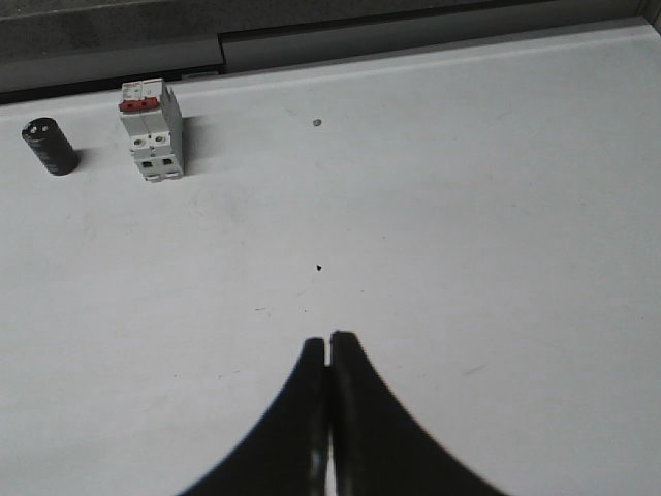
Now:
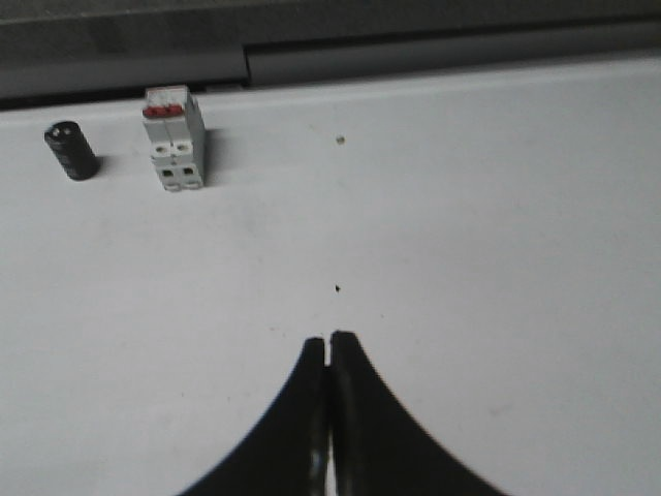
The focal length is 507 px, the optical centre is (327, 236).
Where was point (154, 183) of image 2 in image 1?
[134, 174]
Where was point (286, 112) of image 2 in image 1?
[262, 97]
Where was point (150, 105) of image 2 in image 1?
[126, 100]
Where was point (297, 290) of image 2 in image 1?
[280, 272]
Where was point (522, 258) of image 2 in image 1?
[493, 230]
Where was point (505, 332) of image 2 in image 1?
[478, 300]
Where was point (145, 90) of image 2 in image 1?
[121, 84]
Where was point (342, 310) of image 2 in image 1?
[324, 287]
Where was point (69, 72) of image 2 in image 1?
[44, 68]
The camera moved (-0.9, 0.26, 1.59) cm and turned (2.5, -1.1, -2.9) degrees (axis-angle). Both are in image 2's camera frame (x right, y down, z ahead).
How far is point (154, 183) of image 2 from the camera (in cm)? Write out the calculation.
In image 1: (134, 174)
Lens distortion: small
Without the rotation = (134, 174) rotated by (-2.5, 1.1, 2.9) degrees = (149, 187)
Disparity in x = 149 - 154 = -5 px, too small to triangulate
Depth ≈ 47.0 cm
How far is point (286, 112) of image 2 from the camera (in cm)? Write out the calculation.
In image 1: (262, 97)
Lens distortion: small
Without the rotation = (262, 97) rotated by (-2.5, 1.1, 2.9) degrees = (279, 118)
Disparity in x = 279 - 286 = -7 px, too small to triangulate
Depth ≈ 52.7 cm
